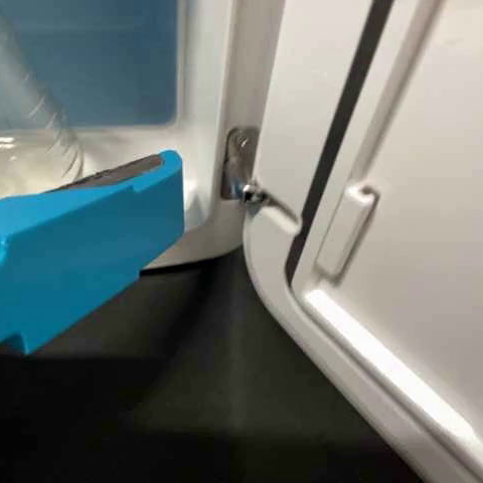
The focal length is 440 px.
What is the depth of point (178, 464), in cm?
15.4
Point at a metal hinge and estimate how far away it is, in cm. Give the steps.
Position in the image: (239, 186)
Endpoints: (244, 127), (244, 203)
Span in the image = 203 - 127 = 76 px
True span ≈ 2.8 cm
Distance from the camera = focal length × true span / span in the image = 440 × 2.8 / 76 = 16.2 cm
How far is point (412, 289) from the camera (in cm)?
12.7
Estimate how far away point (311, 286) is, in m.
0.160
